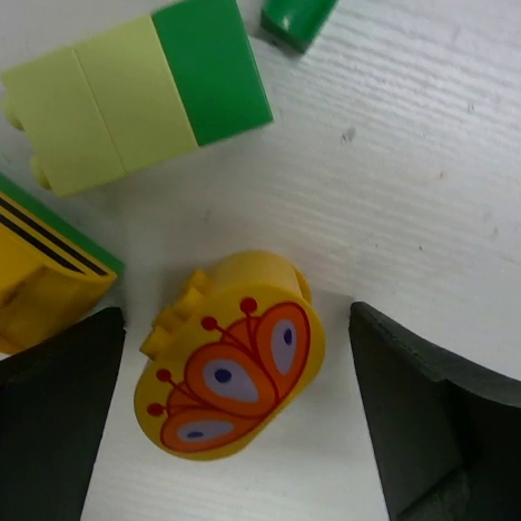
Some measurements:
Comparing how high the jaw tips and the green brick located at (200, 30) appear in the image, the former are lower.
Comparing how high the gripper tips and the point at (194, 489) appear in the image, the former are higher.
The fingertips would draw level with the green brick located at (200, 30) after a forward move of 0.8 in.
